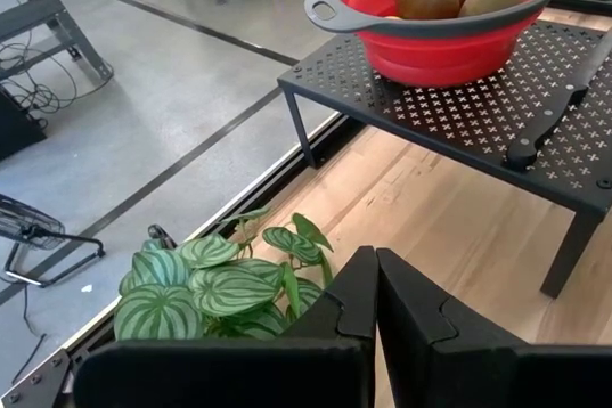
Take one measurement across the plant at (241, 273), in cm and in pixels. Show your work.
Actual span ≈ 17.3 cm
Edges: (127, 273), (331, 273)
Span in the image = 331 − 127 = 204 px
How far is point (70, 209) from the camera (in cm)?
184.3
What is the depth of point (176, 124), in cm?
216.7
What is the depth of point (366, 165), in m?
0.480
